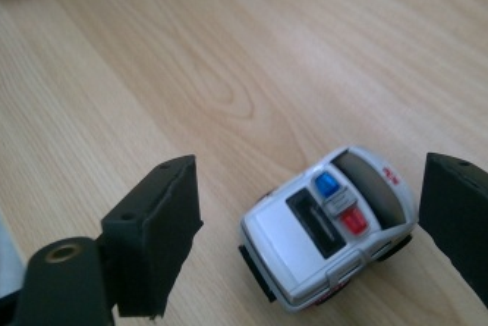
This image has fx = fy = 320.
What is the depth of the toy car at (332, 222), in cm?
11.5
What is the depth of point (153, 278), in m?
0.066
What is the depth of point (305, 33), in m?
0.165
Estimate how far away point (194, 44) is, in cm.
17.0
